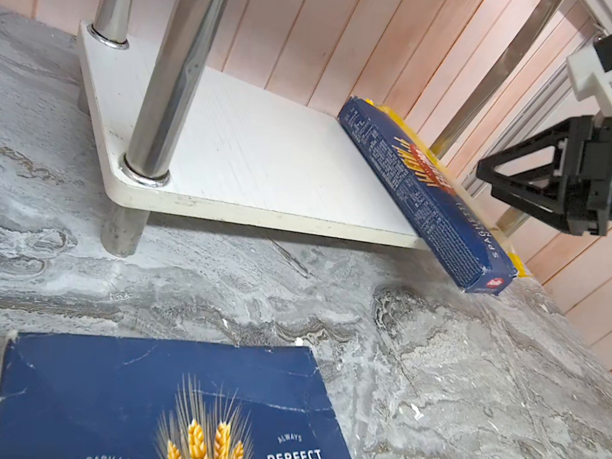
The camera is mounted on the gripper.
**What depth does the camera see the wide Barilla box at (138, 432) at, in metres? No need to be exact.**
0.15 m

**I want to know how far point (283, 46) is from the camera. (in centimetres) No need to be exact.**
61 cm

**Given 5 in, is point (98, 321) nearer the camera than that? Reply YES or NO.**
NO

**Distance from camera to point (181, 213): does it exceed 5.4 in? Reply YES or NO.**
YES

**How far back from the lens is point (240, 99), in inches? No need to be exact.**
17 in

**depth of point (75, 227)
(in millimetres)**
291 mm

